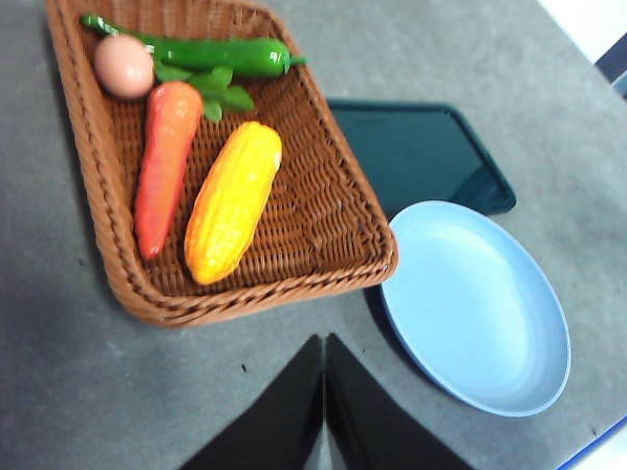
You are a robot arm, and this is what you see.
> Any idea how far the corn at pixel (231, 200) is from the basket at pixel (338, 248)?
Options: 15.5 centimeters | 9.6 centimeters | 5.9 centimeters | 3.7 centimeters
9.6 centimeters
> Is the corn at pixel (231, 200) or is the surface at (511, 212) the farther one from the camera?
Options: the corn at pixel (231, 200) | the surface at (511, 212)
the surface at (511, 212)
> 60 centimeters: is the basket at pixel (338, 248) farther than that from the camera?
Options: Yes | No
No
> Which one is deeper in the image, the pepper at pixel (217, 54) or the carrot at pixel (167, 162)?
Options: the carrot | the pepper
the pepper
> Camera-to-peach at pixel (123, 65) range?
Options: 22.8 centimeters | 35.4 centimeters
35.4 centimeters
